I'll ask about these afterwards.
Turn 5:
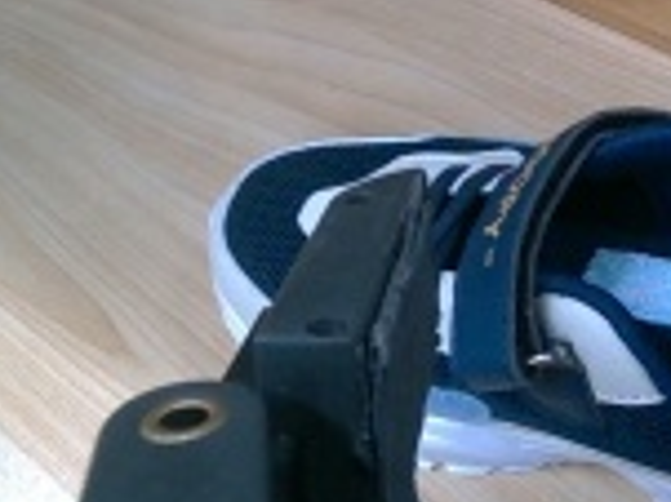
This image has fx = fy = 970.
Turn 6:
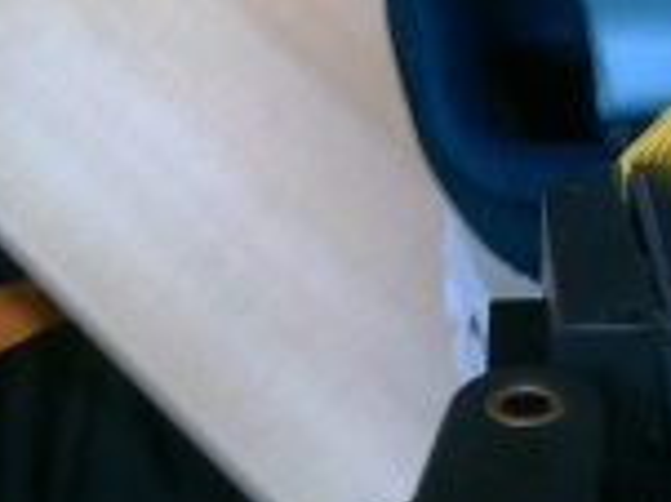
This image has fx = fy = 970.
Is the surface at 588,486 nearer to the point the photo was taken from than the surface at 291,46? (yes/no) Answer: yes
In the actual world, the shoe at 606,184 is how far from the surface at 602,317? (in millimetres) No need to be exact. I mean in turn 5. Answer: 46 millimetres
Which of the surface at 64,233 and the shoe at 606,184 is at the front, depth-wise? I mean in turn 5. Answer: the shoe at 606,184
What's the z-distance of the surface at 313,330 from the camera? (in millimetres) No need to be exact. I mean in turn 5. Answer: 77 millimetres
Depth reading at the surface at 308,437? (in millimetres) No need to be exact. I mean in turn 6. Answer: 242 millimetres
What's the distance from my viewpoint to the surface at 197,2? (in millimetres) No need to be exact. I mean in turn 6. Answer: 261 millimetres
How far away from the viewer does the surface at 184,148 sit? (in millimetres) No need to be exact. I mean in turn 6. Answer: 258 millimetres
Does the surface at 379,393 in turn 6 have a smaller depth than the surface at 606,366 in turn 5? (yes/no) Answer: no
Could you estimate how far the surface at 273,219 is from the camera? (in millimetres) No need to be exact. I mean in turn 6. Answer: 250 millimetres
